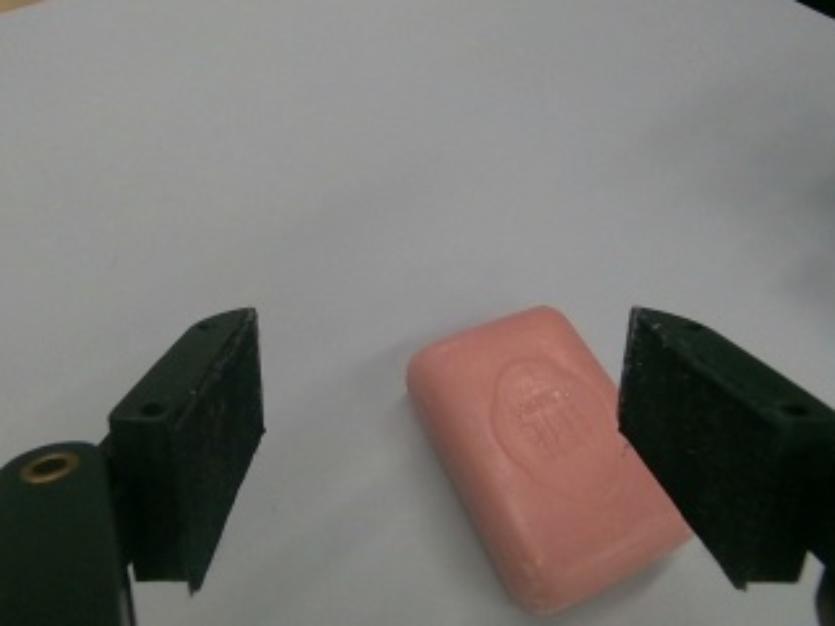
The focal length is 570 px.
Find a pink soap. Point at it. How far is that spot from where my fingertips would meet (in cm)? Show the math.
Where the fingertips would meet: pixel (429, 350), depth ≈ 11.4 cm
Pink soap: pixel (575, 515), depth ≈ 13.9 cm
Forward = object depth - fingertip depth = 13.9 - 11.4 = 2.5 cm
Right of the fingertips ≈ 3.8 cm
Down from the fingertips ≈ 4.2 cm
Straight-line distance = √(forward² + right² + down²) = √(2.5² + 3.8² + 4.2²) = 6.2 cm
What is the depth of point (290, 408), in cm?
18.2
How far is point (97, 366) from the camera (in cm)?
18.8
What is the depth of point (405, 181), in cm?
24.1
